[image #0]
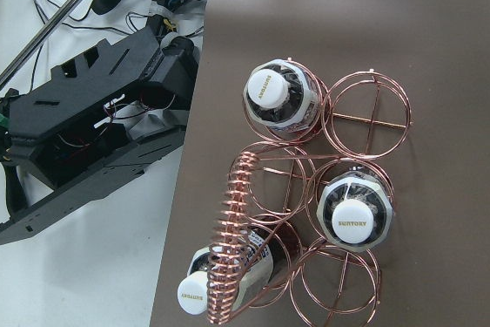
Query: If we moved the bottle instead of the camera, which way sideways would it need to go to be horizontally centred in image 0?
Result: left
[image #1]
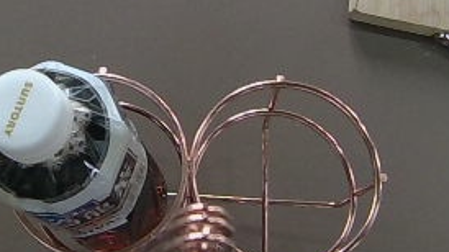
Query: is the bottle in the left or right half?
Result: left
